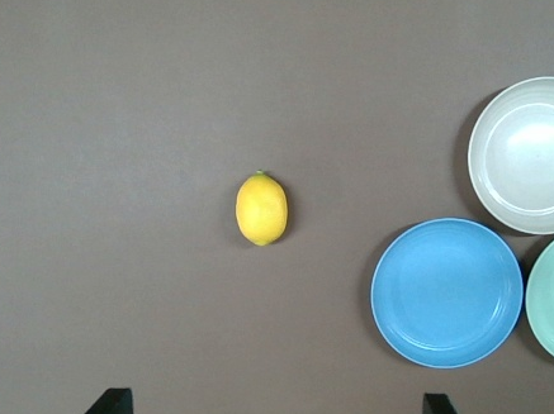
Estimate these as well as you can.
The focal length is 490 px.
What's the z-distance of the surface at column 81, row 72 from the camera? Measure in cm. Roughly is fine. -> Approx. 65 cm
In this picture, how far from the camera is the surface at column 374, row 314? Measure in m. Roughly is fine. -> Approx. 0.62 m
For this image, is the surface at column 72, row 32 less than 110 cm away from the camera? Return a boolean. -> True
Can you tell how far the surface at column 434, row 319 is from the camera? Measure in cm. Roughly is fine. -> Approx. 63 cm
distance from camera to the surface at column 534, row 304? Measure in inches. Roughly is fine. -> Approx. 24 in
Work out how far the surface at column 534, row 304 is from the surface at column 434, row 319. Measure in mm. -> Approx. 130 mm
